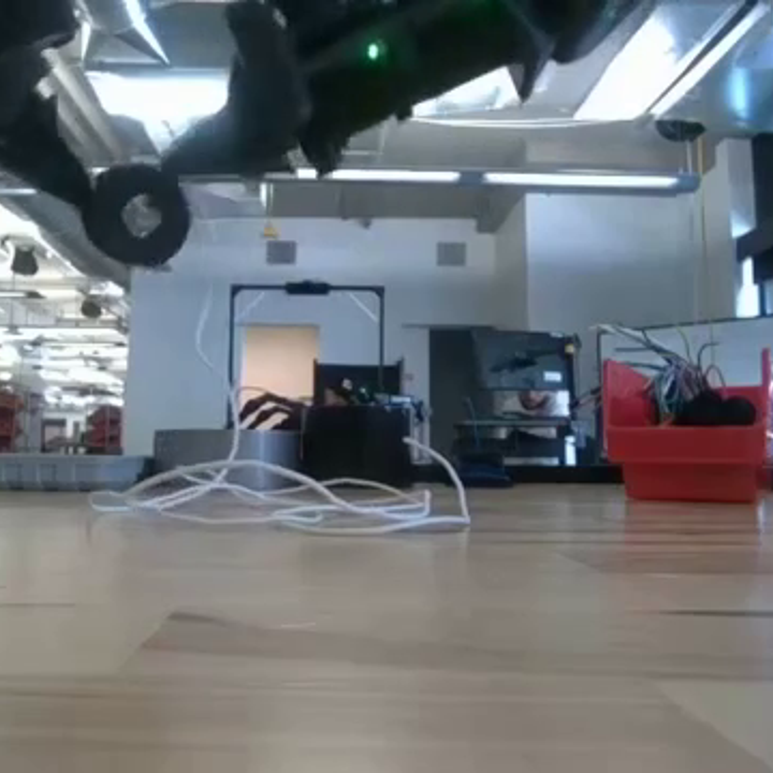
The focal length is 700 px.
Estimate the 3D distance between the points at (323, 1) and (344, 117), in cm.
5.9
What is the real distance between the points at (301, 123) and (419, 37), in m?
0.089
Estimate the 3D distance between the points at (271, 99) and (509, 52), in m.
0.146
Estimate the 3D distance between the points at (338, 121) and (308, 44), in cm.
4.3
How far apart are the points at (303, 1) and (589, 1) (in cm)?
14.8
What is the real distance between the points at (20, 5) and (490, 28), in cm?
27.8
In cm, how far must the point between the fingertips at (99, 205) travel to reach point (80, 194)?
1.7
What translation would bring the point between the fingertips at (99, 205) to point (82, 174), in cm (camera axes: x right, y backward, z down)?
-0.6, 1.9, -1.5
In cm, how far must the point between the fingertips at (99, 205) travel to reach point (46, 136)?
5.6
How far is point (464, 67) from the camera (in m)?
0.375
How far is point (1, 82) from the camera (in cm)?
36.6
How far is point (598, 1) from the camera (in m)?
0.360
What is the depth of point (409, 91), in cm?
37.2
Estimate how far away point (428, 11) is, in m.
0.362
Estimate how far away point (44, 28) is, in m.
0.429
